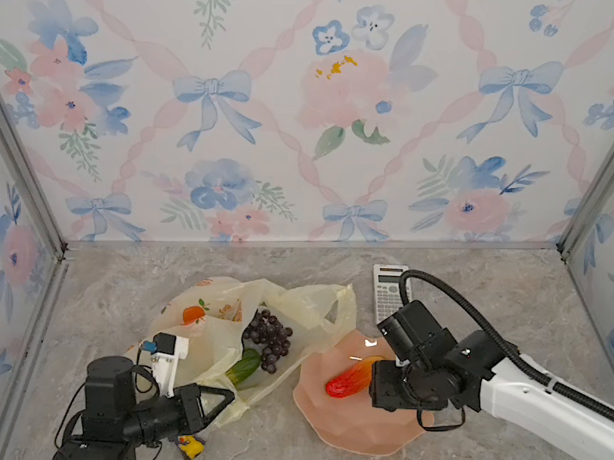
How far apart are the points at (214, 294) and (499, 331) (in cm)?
58.9
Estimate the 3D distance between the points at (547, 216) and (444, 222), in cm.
23.6
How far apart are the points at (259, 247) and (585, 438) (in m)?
0.864
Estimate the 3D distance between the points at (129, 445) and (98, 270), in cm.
64.9
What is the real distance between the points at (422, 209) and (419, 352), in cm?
65.9
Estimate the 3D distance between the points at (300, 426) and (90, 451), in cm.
42.1
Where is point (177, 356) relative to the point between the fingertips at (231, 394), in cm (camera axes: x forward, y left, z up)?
-4.8, 7.2, 6.4
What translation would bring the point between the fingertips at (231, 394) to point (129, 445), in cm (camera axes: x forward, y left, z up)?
-15.9, 10.9, -3.4
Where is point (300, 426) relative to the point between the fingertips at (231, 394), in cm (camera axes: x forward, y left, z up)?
14.2, -11.0, -8.2
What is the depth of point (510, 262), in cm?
123.1
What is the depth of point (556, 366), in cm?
104.8
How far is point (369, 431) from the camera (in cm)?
93.8
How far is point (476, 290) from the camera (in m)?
1.172
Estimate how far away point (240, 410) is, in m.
0.793
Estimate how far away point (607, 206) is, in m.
1.153
